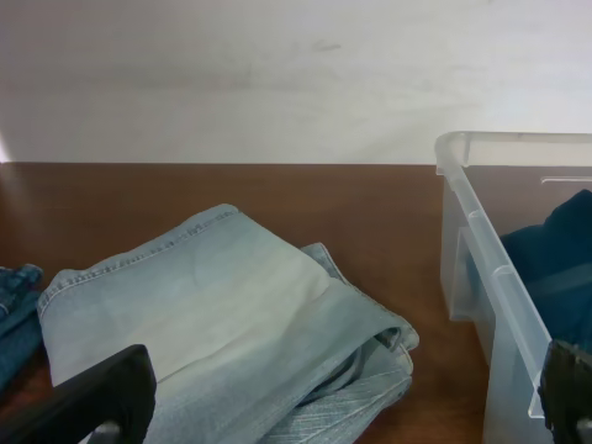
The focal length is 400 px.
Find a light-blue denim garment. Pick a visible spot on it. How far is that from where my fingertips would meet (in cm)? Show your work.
Where the fingertips would meet: pixel (348, 364), depth ~ 9.5 cm
Light-blue denim garment: pixel (278, 349), depth ~ 26.5 cm
Ahead = object depth - fingertip depth = 26.5 - 9.5 = 17.0 cm
Right of the fingertips ~ -4.8 cm
Down from the fingertips ~ 5.0 cm
Total distance = sqrt(ahead**2 + right**2 + down**2) = sqrt(17.0**2 + (-4.8)**2 + 5.0**2) = 18.4 cm
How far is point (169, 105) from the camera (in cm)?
57.2
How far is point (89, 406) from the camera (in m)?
0.072
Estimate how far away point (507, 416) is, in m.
0.221
